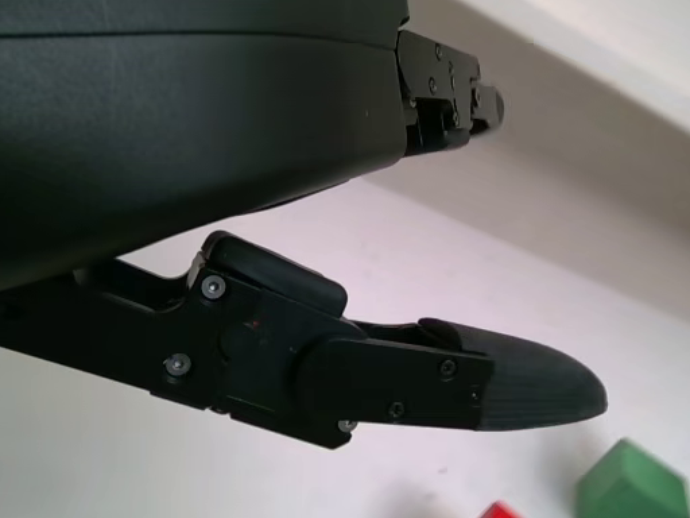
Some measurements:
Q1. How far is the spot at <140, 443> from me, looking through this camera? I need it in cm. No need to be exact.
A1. 24 cm

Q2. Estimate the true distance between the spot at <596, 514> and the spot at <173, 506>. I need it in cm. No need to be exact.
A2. 26 cm

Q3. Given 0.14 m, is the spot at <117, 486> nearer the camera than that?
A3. no

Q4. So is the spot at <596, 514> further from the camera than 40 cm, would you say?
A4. no

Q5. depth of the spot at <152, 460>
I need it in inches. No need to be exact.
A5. 9 in

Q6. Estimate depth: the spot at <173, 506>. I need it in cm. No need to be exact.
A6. 22 cm

